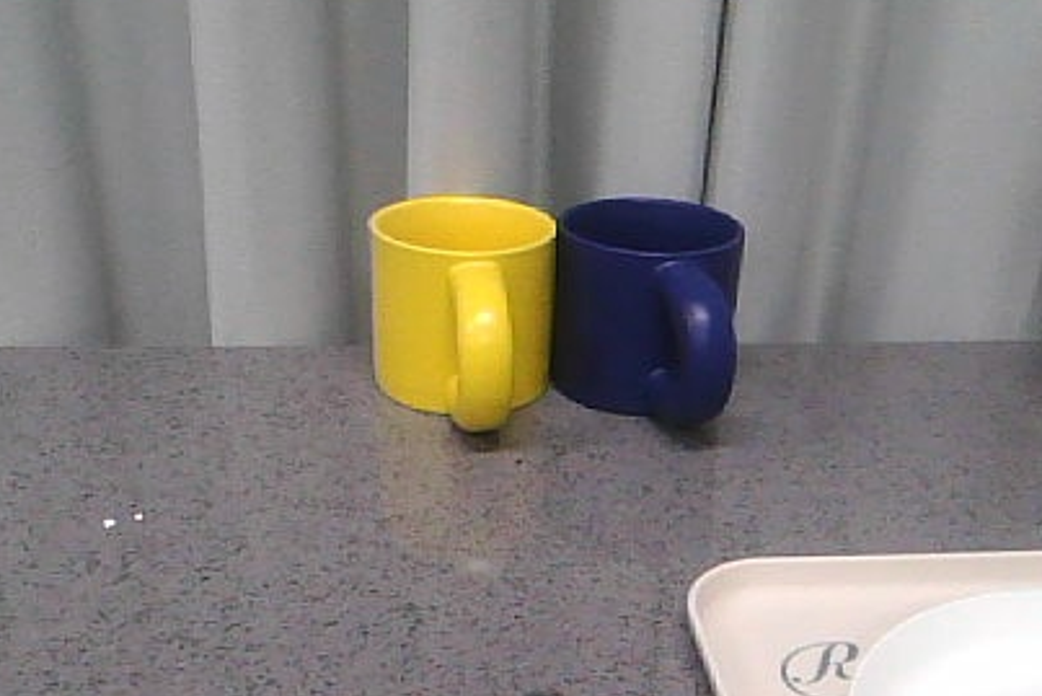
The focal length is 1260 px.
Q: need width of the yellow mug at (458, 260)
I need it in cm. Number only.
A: 8.3
